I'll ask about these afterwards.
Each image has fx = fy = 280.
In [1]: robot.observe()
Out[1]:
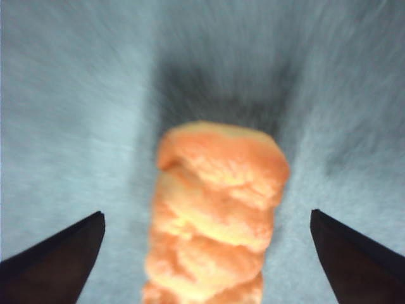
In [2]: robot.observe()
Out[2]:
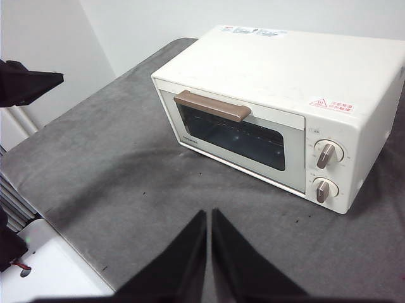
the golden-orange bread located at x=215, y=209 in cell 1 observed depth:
5in
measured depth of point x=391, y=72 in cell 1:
5in
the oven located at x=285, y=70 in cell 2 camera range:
17in
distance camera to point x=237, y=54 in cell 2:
20in
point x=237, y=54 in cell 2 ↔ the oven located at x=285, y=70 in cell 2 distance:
4in
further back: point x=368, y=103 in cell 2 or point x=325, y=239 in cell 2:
Point x=325, y=239 in cell 2
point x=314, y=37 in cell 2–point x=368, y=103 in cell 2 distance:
7in
